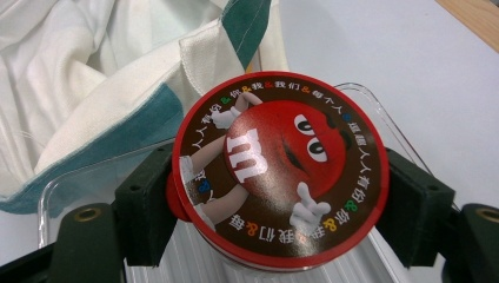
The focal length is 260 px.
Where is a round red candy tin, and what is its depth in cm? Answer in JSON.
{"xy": [279, 171], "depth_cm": 7.6}
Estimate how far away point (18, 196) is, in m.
0.11
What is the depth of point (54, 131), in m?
0.18
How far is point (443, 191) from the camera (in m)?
0.07
